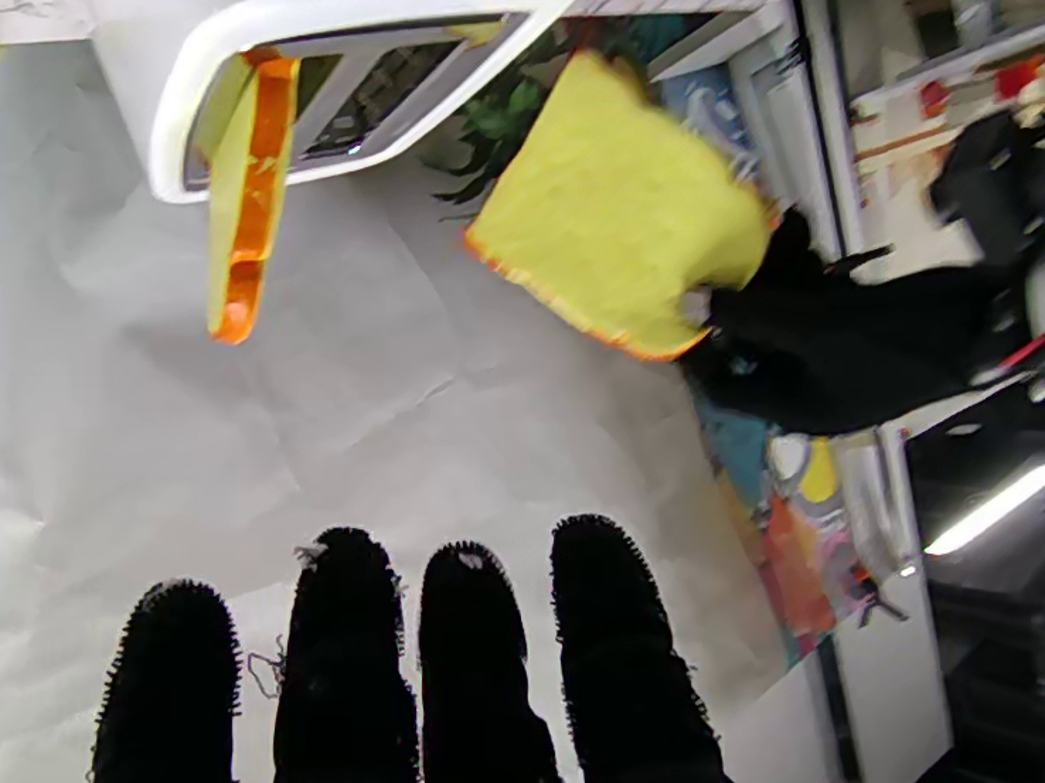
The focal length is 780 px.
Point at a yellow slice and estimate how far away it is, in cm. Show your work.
Position in the image: (623, 220)
Edge pixels: (524, 146), (703, 283)
Apparent size = √((703 − 524)² + (283 − 146)²) = 225 px
Physical size ≈ 10.9 cm
Depth = focal length × physical size ÷ apparent size = 780 × 10.9 ÷ 225 = 37.8 cm
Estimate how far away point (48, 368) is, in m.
0.81
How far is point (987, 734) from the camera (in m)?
2.82
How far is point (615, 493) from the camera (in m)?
1.09
